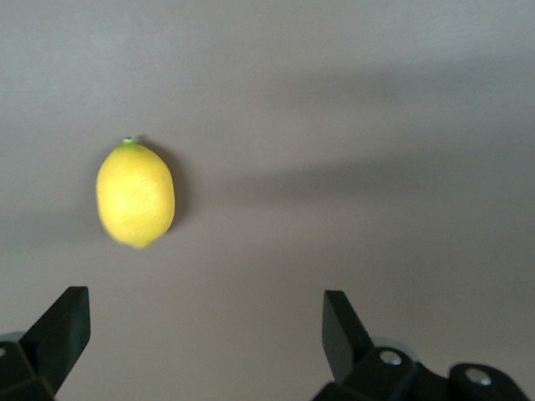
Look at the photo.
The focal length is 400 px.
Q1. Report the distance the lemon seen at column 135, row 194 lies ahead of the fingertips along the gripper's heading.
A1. About 15.3 cm.

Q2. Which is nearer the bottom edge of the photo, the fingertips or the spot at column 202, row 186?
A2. The fingertips.

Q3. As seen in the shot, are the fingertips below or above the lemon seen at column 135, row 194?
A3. Below.

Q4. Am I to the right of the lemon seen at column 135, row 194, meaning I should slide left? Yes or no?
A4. yes

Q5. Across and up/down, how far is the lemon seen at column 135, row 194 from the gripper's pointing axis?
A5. Left 6.6 cm, then up 2.1 cm.

